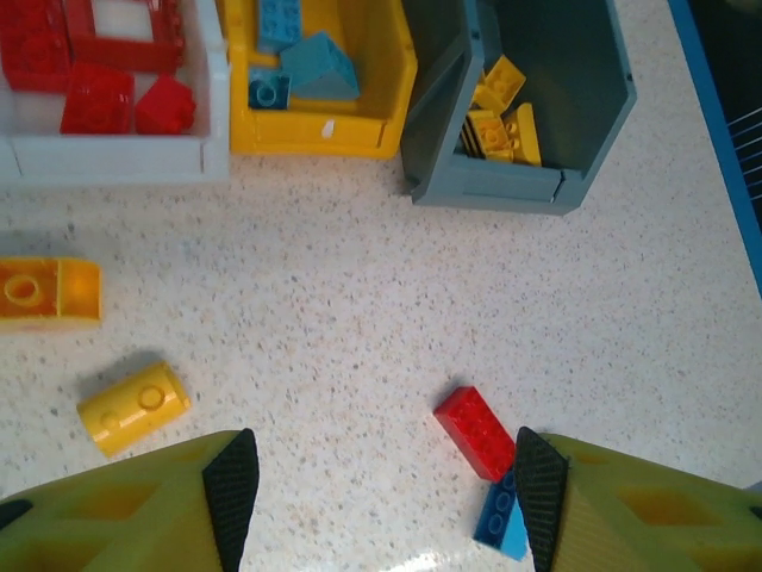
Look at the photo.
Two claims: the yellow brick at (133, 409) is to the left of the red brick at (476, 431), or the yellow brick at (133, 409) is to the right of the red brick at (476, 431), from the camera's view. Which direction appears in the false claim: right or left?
right
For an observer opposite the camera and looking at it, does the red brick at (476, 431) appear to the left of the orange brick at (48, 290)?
yes
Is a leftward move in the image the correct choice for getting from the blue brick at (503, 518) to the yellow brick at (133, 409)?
yes
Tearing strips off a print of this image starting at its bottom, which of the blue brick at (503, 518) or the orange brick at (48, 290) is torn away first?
the blue brick
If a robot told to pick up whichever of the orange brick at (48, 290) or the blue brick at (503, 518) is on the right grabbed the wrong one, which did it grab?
the orange brick
